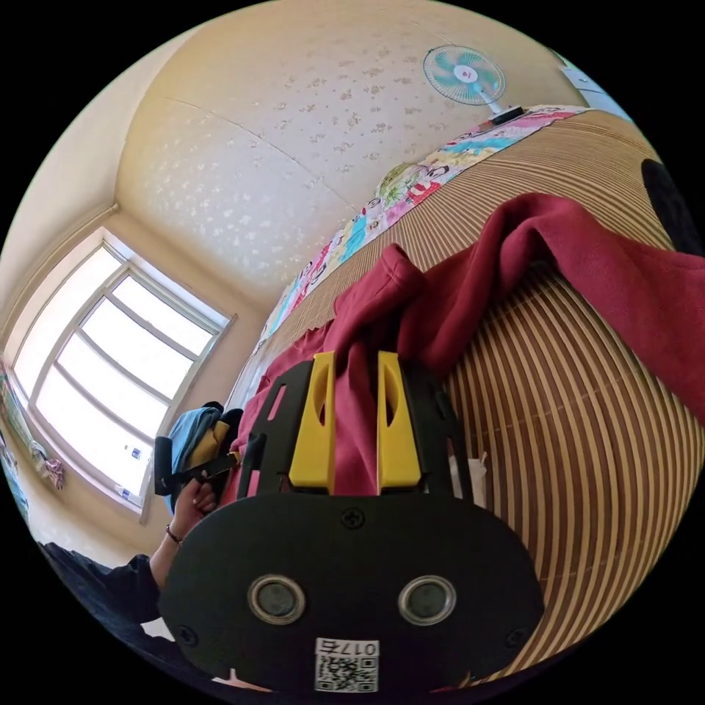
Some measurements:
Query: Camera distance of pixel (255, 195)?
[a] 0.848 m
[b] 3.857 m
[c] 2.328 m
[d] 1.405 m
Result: d
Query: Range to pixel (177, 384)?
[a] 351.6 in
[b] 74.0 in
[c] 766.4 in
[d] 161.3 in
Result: b
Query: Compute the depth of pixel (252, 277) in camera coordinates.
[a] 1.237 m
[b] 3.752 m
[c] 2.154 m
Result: c
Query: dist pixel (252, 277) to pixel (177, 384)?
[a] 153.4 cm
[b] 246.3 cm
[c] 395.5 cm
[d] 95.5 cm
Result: a
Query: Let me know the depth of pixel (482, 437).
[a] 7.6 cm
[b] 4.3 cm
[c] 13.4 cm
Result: c
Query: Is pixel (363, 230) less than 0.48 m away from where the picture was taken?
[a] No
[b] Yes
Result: a
